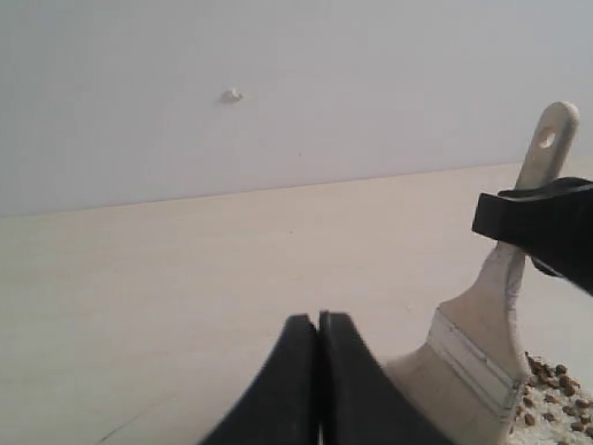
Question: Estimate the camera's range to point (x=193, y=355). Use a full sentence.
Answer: The depth at point (x=193, y=355) is 0.439 m.

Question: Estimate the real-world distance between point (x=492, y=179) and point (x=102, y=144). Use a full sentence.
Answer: A straight line from point (x=492, y=179) to point (x=102, y=144) would be 0.495 m long.

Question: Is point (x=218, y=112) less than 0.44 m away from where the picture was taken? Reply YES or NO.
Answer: NO

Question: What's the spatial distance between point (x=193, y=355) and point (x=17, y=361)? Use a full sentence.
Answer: The straight-line distance between point (x=193, y=355) and point (x=17, y=361) is 0.128 m.

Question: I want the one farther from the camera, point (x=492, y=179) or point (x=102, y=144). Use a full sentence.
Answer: Of point (x=492, y=179) and point (x=102, y=144), the camera is farther from point (x=492, y=179).

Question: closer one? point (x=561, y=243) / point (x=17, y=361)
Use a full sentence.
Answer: Between point (x=561, y=243) and point (x=17, y=361), the lens is nearest to point (x=561, y=243).

